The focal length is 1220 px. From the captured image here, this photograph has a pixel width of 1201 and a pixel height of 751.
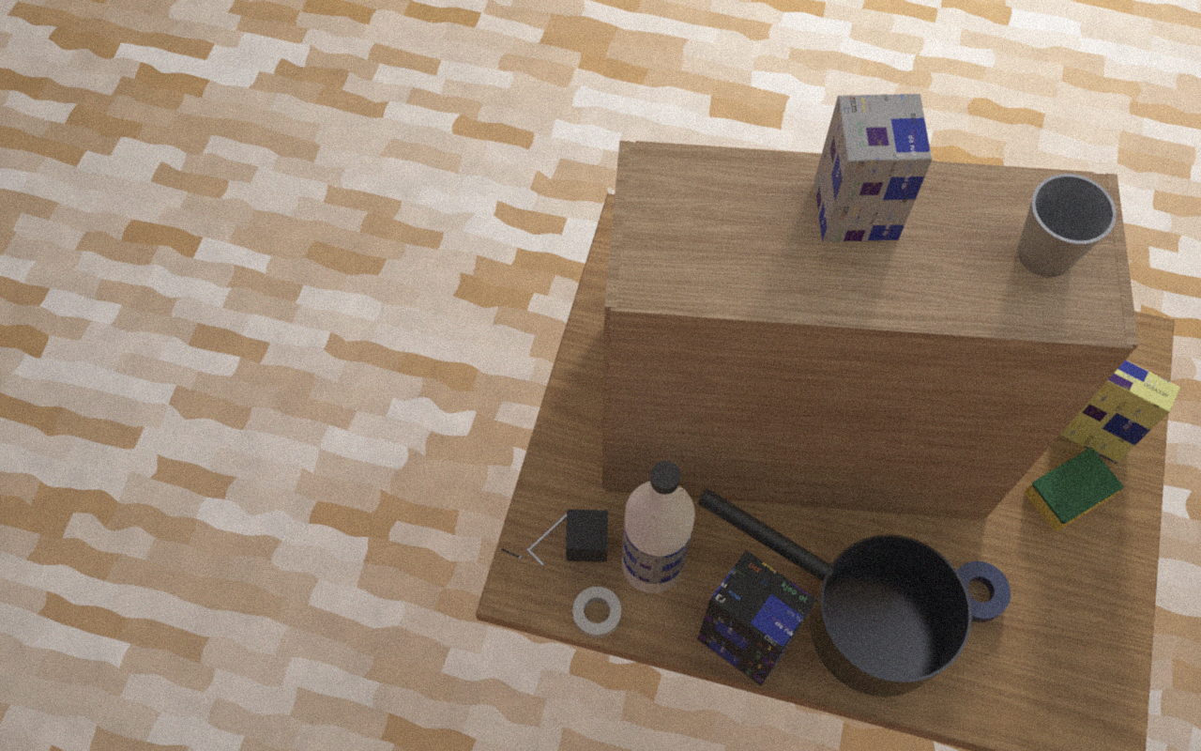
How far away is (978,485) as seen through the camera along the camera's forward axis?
1.422 metres

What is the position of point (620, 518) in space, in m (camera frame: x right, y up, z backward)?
(0.025, -0.179, -1.522)

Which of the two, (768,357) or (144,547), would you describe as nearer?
(768,357)

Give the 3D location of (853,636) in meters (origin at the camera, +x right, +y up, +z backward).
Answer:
(0.302, -0.311, -1.455)

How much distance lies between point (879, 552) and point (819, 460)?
0.160 meters

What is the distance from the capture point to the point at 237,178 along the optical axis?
8.281 feet

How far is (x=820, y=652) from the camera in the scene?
4.706 feet

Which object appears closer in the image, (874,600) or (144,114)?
(874,600)

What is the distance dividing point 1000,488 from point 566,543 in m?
0.514

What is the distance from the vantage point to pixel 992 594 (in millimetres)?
1472

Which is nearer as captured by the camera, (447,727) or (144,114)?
(447,727)

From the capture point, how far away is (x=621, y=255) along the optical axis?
1137mm

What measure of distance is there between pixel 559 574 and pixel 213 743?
0.886 meters

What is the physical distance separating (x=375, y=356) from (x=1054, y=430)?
1412 millimetres

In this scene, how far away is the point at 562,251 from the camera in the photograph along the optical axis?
8.043 feet

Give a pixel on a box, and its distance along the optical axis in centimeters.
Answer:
[872, 166], 103.6 centimeters

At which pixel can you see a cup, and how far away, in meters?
[1069, 219], 1.124 meters

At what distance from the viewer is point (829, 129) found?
1.095 meters

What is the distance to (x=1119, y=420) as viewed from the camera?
1477 millimetres
